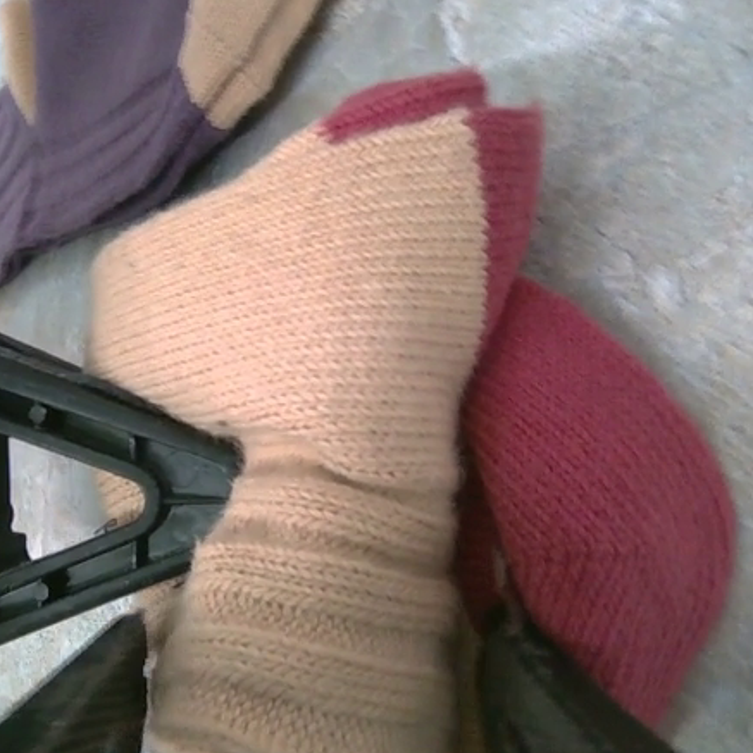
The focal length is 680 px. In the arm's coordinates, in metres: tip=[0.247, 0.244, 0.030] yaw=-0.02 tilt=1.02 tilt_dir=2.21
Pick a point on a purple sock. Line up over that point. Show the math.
Purple sock: at (88, 145)
Spot straight below the gripper: (315, 650)
Error right in the picture ≈ -0.110 m
Error up in the picture ≈ 0.150 m
Picture right, in the arm's axes = (cos(yaw), sin(yaw)) = (cos(-0.02), sin(-0.02)) = (1.000, -0.020)
Picture up, in the arm's axes = (-sin(yaw), cos(yaw)) = (0.020, 1.000)
Move = error right × picture right + error up × picture up = -0.110 × (1.000, -0.020) + 0.150 × (0.020, 1.000) = (-0.107, 0.152) m
New position = tip + move = (0.247, 0.244) + (-0.107, 0.152) = (0.140, 0.396) m
Distance to move = √((-0.107)² + 0.152²) = 0.186 m
Lined up already (within 0.02 m)? 0.186 ≥ 0.02, so no
